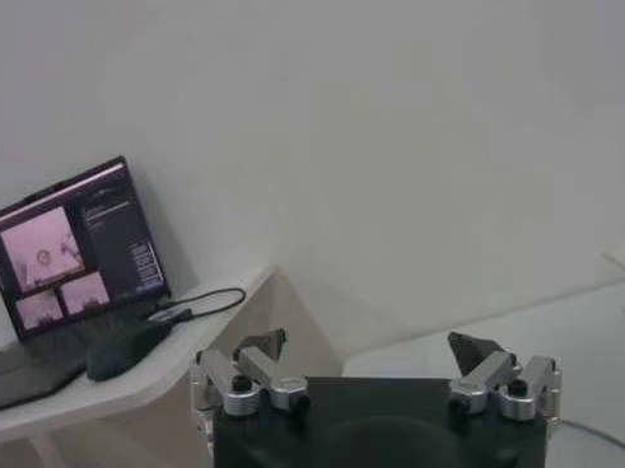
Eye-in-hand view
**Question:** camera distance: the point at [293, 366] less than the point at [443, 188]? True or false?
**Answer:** False

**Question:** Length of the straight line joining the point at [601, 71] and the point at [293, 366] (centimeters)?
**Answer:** 68.9 cm

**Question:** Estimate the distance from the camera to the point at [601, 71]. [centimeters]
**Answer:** 54.6 cm

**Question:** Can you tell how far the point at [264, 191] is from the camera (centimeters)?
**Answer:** 71.6 cm

